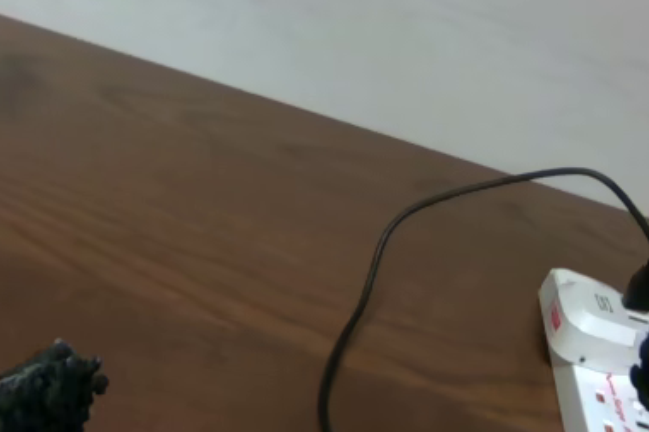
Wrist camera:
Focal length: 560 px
Q: does the gripper need to shift right to line up with the white adapter at <595, 330>
A: yes
